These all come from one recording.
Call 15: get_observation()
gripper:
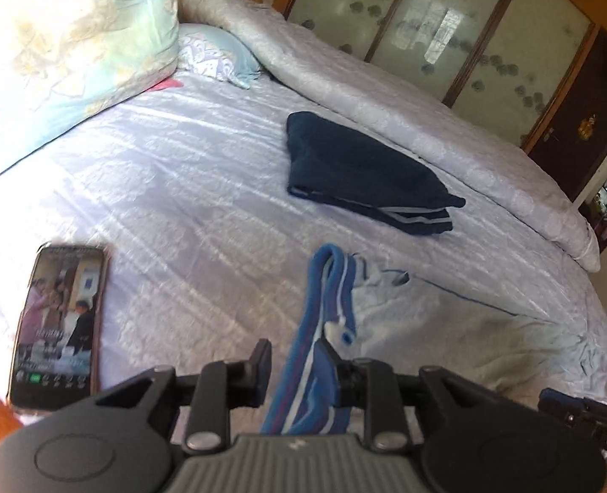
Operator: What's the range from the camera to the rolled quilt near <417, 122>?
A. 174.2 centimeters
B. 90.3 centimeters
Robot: B. 90.3 centimeters
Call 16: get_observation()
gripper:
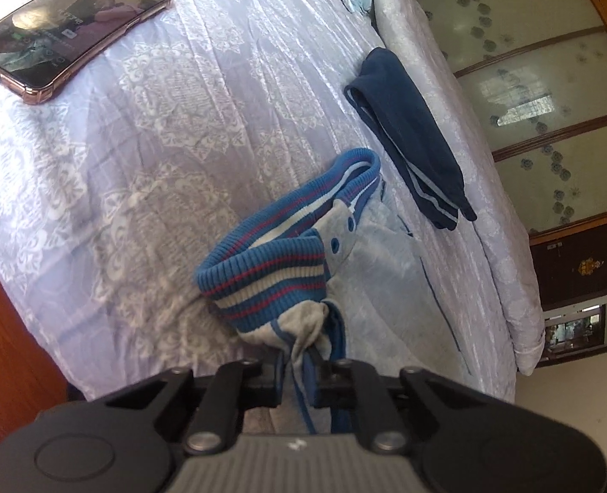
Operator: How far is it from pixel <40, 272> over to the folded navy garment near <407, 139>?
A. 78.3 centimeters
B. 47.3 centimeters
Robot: B. 47.3 centimeters
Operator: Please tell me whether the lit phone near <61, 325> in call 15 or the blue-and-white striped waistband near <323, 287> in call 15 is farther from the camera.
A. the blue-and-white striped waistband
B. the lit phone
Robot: A. the blue-and-white striped waistband
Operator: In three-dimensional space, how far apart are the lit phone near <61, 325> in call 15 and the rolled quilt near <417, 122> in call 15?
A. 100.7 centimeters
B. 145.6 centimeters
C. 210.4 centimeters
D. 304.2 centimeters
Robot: A. 100.7 centimeters
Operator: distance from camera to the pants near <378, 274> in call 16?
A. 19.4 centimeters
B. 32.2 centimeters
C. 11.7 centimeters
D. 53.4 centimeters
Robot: B. 32.2 centimeters
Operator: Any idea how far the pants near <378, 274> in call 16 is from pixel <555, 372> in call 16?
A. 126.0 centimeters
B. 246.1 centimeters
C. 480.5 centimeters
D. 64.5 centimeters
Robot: B. 246.1 centimeters
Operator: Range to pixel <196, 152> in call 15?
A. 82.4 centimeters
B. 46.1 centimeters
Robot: B. 46.1 centimeters
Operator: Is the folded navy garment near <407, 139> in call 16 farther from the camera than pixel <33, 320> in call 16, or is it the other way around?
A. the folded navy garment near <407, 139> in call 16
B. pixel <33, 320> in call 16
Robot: A. the folded navy garment near <407, 139> in call 16
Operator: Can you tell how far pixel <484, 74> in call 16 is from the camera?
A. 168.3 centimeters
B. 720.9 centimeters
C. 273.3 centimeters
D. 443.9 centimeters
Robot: A. 168.3 centimeters
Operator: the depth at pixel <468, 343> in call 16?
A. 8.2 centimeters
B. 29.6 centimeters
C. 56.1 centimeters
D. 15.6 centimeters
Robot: C. 56.1 centimeters
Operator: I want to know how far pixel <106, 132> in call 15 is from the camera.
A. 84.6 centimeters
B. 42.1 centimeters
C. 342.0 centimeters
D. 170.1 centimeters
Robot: B. 42.1 centimeters
